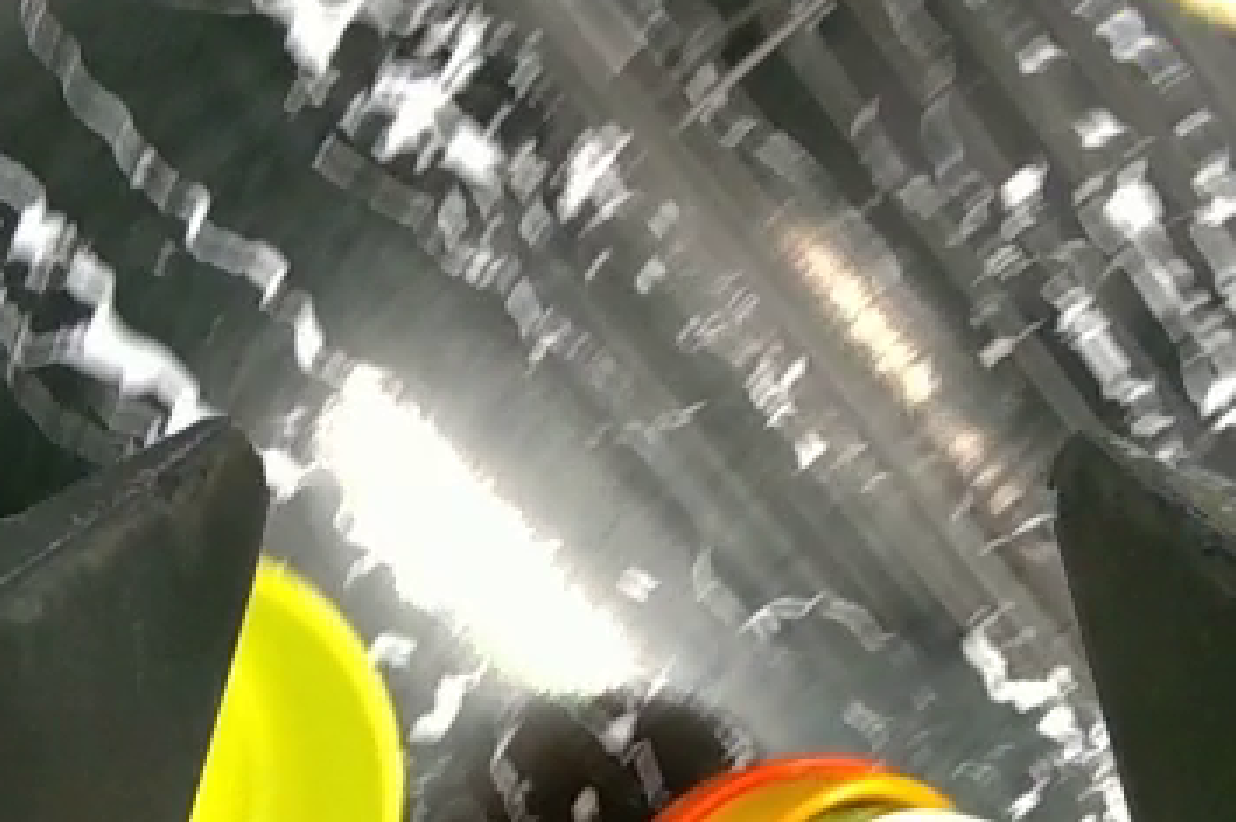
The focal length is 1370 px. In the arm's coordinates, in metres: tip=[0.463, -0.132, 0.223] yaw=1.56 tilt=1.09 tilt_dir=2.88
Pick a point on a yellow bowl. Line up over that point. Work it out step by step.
Yellow bowl: at (299, 806)
Going straight down, the gripper lands at: (304, 477)
Offset right in the image ≈ -0.002 m
Offset up in the image ≈ -0.073 m
Image right, in the arm's axes = (cos(yaw), sin(yaw)) = (cos(1.56), sin(1.56)) = (0.011, 1.000)
Image up, in the arm's axes = (-sin(yaw), cos(yaw)) = (-1.000, 0.011)
Move = offset right · image right + offset up · image up = -0.002 · (0.011, 1.000) + (-0.073) · (-1.000, 0.011) = (0.073, -0.003) m
New position = tip + move = (0.463, -0.132) + (0.073, -0.003) = (0.536, -0.135) m
Distance to move = √(0.073² + (-0.003)²) = 0.073 m
Lined up already (within 0.02 m)? 0.073 ≥ 0.02, so no
